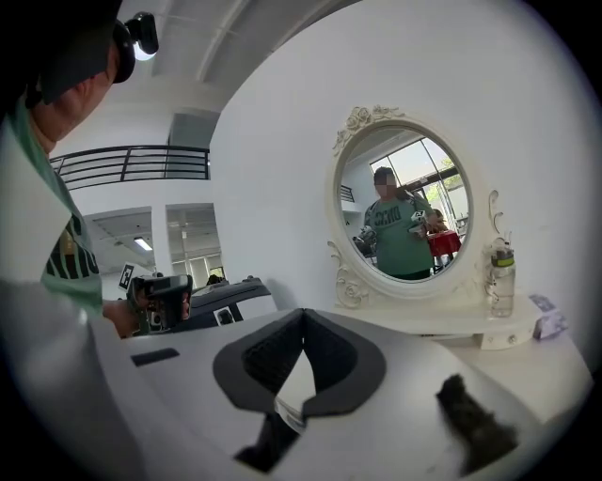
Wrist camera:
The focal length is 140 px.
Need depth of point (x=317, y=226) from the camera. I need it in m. About 0.657 metres.
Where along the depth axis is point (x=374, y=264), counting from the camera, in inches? About 20.2 inches.
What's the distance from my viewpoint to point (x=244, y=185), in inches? About 46.2 inches.
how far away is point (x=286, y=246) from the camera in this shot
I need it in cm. About 84.1 centimetres.
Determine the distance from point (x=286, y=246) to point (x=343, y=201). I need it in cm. About 43.1 centimetres.
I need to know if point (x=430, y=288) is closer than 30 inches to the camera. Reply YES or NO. YES.
